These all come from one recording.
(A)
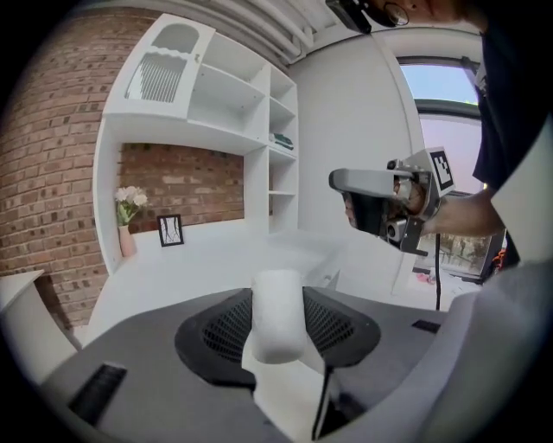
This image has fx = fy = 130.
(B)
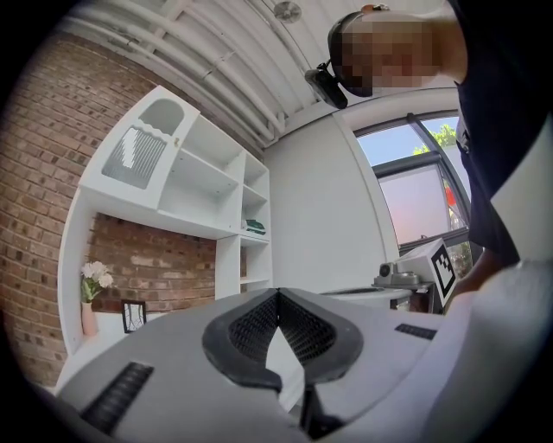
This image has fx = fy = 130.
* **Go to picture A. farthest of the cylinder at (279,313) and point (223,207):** point (223,207)
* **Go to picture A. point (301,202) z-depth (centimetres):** 119.7
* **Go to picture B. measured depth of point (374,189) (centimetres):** 91.9
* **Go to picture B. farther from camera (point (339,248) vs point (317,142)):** point (317,142)
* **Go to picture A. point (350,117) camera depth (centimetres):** 83.0
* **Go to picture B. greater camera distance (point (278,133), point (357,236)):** point (278,133)
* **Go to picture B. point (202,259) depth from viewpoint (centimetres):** 80.7
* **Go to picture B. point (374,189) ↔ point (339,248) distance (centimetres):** 56.8
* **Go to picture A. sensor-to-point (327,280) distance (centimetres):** 47.6
